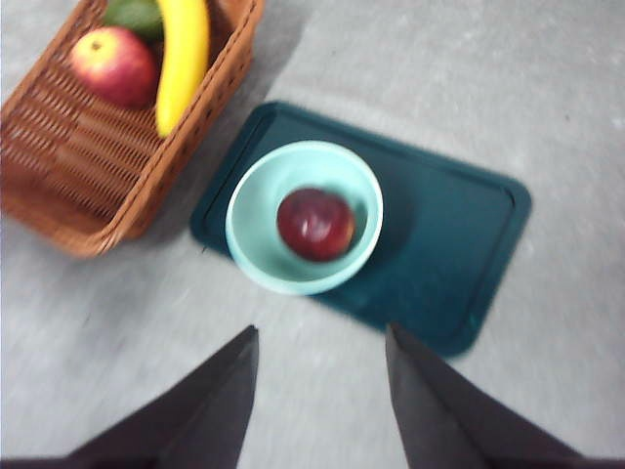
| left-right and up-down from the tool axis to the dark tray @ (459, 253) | 0.112 m to the right, 0.072 m down |
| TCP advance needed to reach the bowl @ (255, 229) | 0.236 m |
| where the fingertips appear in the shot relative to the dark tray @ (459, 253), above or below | below |
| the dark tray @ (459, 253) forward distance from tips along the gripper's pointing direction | 0.221 m |
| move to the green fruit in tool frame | 0.175 m to the left, 0.113 m up, 0.365 m forward |
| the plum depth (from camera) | 0.326 m |
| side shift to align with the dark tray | 0.112 m to the right |
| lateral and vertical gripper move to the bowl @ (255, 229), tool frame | 0.054 m to the left, 0.056 m down |
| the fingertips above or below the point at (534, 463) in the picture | above |
